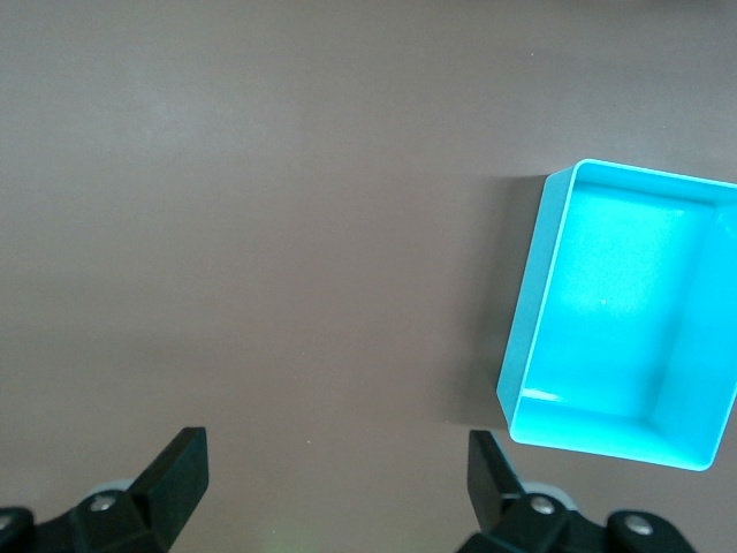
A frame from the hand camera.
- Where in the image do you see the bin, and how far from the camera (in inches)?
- (622, 311), 22.7 inches
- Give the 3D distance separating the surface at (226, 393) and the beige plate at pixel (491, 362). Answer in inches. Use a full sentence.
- I don't see a beige plate.
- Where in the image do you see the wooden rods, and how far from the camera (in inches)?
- I'd need a view that shows the wooden rods, and this one doesn't.
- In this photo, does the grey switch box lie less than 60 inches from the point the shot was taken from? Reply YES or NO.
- This image doesn't seem to have a grey switch box in it.
